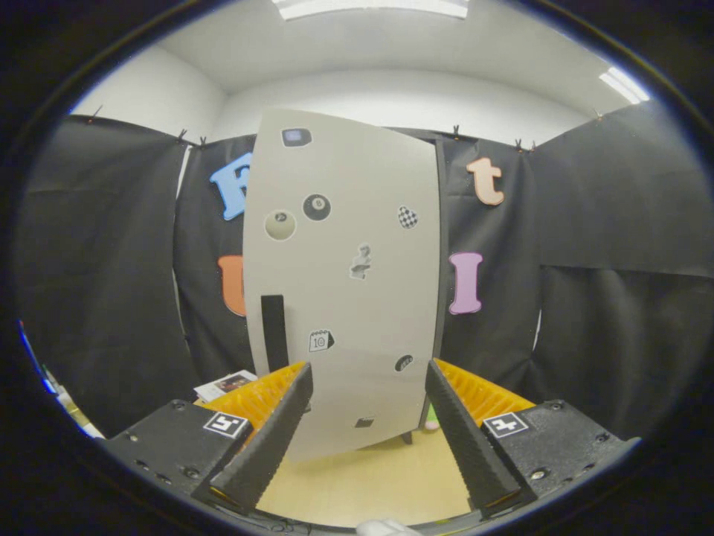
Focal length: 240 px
Pick the farther one: point (399,339) or point (512,191). Tell me briefly. That's point (512,191).
What's the camera's distance to point (520,152) (centimetres)? Tell me briefly. Roughly 96.2 cm from the viewpoint.
Estimate depth: point (280,141). Answer in centimetres. Tell me briefly. The depth is 29.4 cm.
I need the actual distance from point (211,387) to point (512,191), not the on-screen one. Answer in centimetres. Tell me briefly. My estimate is 163.2 cm.
Distance of point (363,274) from the lens (centimetres)? Tell me briefly. 38.1 cm from the camera.
